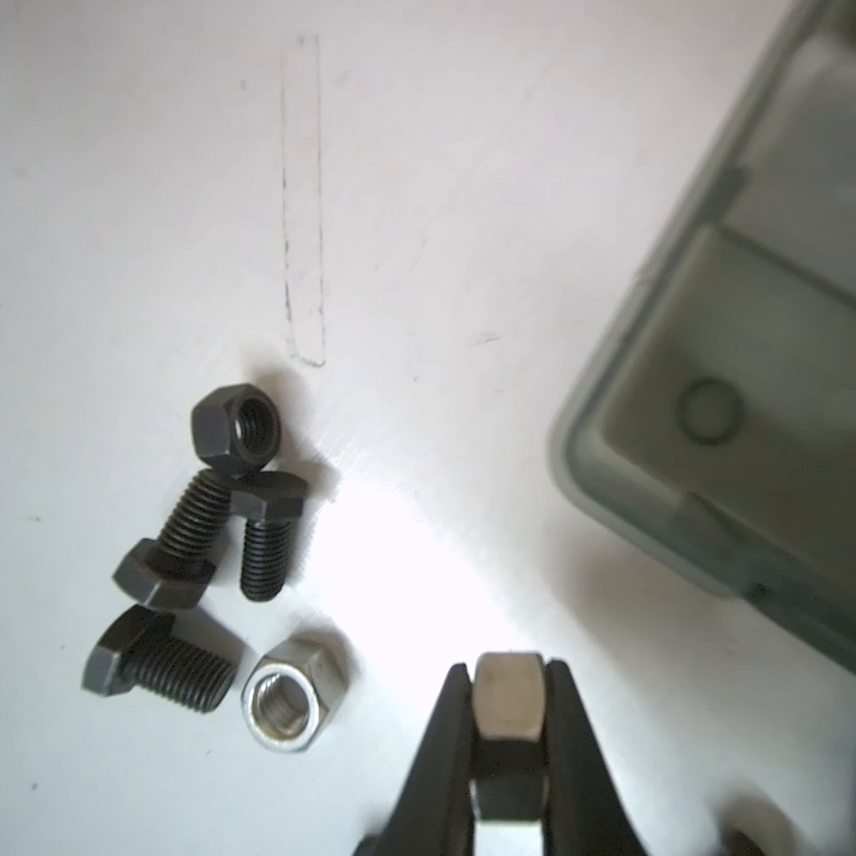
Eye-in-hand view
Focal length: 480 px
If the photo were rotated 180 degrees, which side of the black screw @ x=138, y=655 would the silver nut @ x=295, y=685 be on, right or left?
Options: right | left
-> left
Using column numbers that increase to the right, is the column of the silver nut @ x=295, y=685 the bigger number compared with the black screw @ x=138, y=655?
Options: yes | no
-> yes
